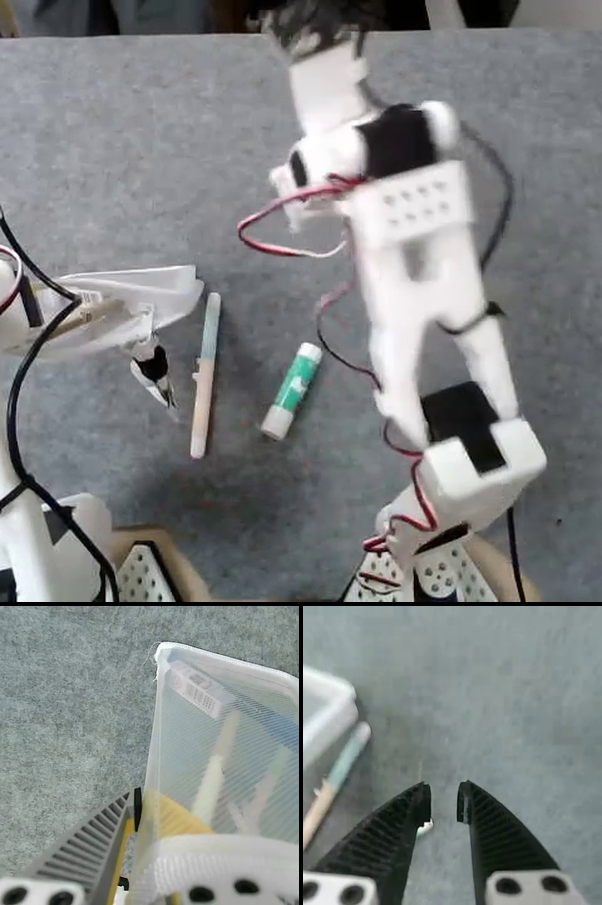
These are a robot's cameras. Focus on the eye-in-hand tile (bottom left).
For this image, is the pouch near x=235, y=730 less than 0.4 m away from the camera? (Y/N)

Y

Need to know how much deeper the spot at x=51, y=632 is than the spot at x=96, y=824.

Approx. 0.107 m

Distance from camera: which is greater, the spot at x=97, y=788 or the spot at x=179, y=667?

The spot at x=97, y=788

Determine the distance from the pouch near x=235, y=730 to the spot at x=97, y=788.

Approx. 0.109 m

